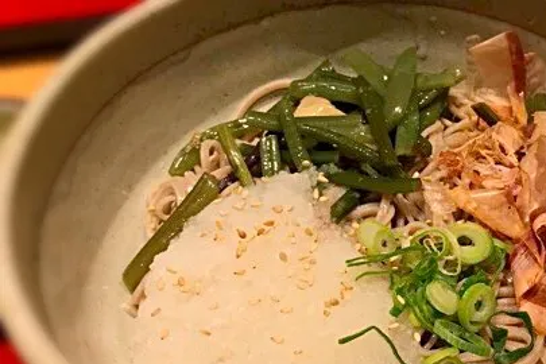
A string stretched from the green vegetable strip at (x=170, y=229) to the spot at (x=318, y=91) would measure 6 cm.
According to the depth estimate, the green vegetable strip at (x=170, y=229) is 33 cm from the camera.
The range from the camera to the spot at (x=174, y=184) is 34 cm.
